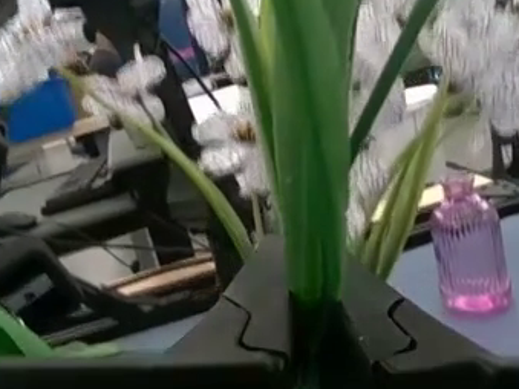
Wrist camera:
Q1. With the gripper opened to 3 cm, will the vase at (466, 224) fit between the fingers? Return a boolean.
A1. False

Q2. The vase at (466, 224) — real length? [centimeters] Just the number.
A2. 12.8

